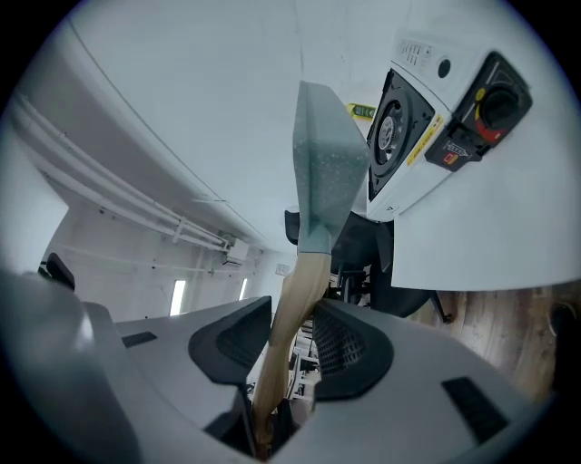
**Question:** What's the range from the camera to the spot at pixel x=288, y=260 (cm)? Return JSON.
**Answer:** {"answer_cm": 498.3}

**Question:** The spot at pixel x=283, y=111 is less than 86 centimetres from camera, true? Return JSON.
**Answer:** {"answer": true}

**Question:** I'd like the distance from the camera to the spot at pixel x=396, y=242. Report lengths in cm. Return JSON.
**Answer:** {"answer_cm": 27.8}

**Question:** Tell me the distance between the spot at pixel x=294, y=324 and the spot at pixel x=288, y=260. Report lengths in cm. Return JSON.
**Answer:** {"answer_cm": 498.2}

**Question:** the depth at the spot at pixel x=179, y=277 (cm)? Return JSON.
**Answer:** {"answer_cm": 246.9}

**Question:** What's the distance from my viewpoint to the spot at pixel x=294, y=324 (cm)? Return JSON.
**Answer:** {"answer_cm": 9.4}

